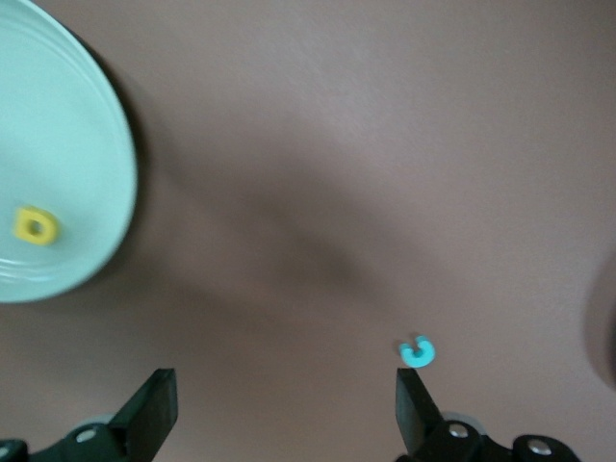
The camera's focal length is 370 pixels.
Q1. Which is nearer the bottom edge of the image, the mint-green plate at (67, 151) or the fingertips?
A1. the fingertips

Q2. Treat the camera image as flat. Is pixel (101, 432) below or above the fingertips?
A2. below

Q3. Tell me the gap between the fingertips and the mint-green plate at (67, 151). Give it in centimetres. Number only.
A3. 21.0

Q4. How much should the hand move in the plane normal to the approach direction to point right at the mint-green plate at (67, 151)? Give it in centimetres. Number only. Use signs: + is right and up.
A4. (-15.3, 11.1)

